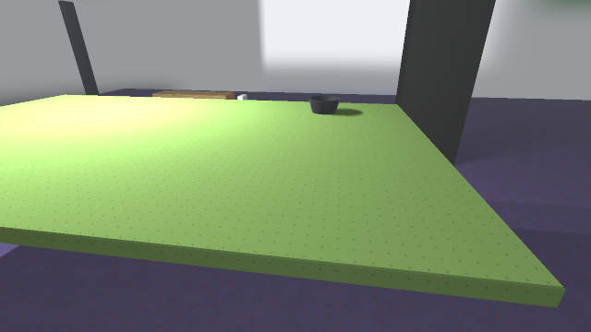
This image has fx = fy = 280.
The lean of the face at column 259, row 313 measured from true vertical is 90 degrees.
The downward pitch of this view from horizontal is 24 degrees.
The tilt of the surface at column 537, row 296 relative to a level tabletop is 90 degrees.
